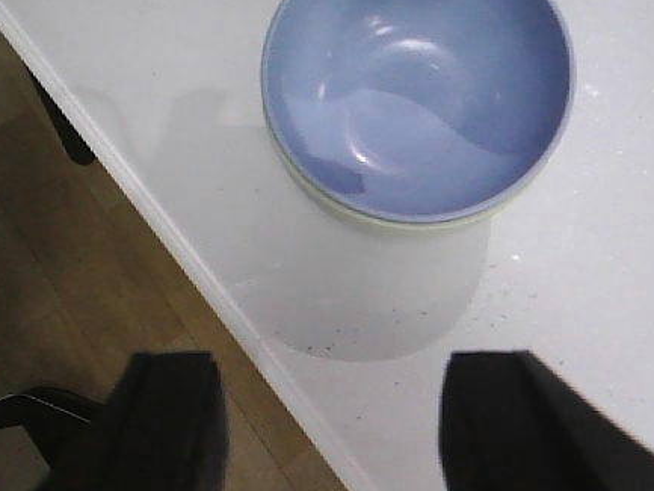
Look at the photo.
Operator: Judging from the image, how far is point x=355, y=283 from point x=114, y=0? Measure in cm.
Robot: 21.5
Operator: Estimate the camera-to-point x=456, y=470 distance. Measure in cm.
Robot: 10.5
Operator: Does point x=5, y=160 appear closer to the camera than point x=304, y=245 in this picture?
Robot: No.
